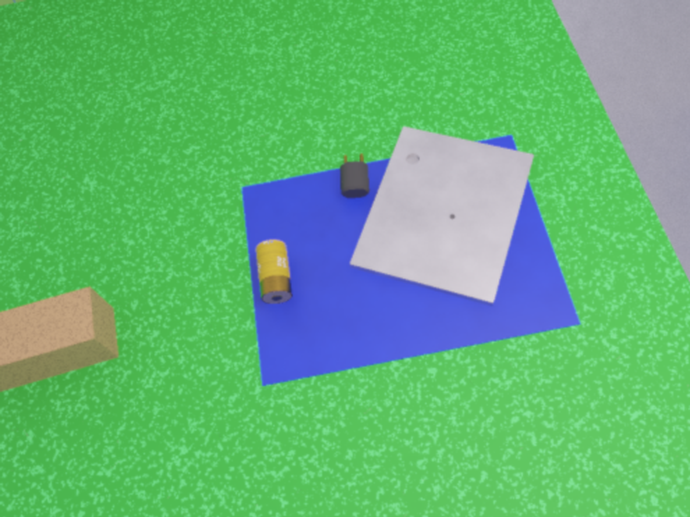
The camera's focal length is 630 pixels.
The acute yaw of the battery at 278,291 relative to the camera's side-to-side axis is 81°.
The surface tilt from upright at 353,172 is 89°.
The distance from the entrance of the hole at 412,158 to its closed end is 0.7 centimeters.
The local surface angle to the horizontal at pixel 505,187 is 0°.
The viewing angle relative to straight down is 28°.
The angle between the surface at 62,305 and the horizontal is 0°.
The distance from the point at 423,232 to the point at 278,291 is 17.0 centimeters.
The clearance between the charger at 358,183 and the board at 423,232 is 0.9 centimeters.
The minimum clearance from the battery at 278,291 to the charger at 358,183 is 8.9 centimeters.
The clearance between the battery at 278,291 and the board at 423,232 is 6.5 centimeters.
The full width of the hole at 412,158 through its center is 1.6 centimeters.
